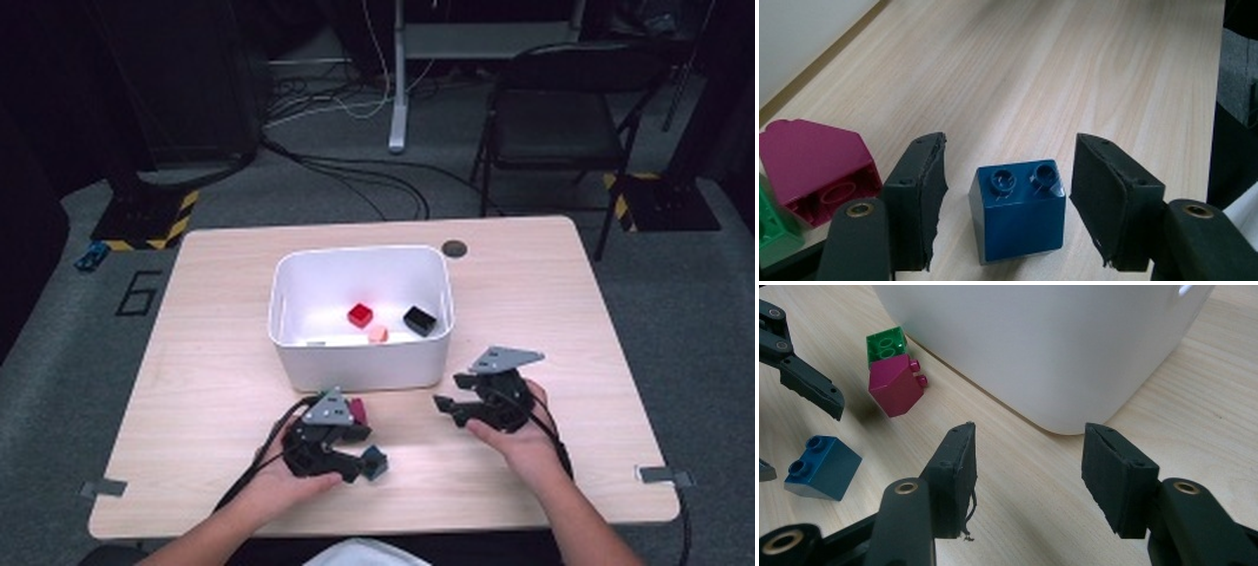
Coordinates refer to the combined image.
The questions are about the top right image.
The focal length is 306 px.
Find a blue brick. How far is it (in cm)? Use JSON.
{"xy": [1022, 209], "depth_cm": 11.1}
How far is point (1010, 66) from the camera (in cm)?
17.9
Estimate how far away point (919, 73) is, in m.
0.166
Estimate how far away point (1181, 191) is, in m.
0.156
